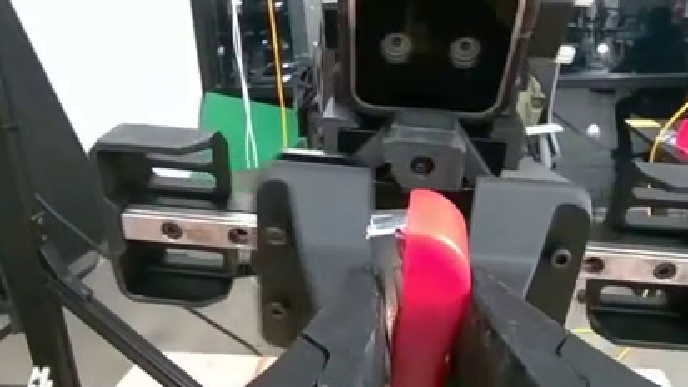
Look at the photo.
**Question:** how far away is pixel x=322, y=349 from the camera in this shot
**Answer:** 7.1 cm.

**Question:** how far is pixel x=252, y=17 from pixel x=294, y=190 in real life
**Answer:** 361.9 cm.

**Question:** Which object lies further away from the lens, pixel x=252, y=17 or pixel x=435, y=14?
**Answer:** Pixel x=252, y=17.

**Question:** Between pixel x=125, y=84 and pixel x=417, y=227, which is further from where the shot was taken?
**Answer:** Pixel x=125, y=84.

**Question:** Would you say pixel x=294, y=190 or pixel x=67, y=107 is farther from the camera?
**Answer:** Pixel x=67, y=107.

